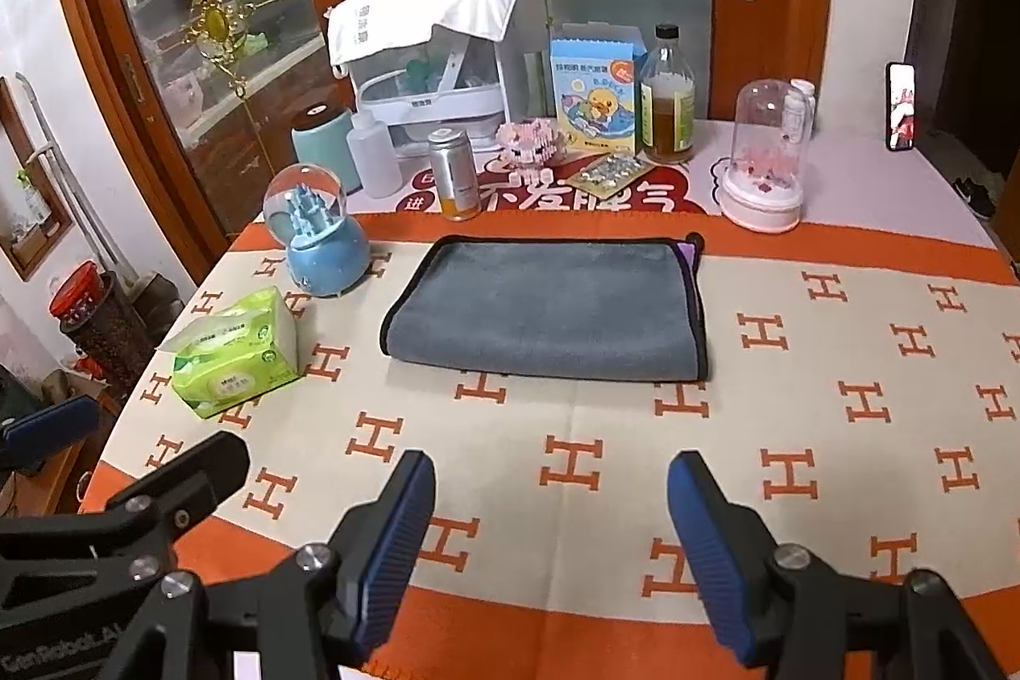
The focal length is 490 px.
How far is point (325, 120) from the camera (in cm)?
61.6
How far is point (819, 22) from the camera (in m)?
0.59
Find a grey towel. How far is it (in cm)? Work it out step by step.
Location: (582, 309)
Endpoints: (390, 309), (701, 308)
Size in the image = sqrt((701 - 390)^2 + (309 - 308)^2) = 311 px
Actual size ≈ 30.1 cm
Depth = focal length * actual size / size in the image = 490 * 30.1 / 311 = 47.4 cm
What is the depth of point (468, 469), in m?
0.38
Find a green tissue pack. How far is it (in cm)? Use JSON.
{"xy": [237, 353], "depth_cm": 41.0}
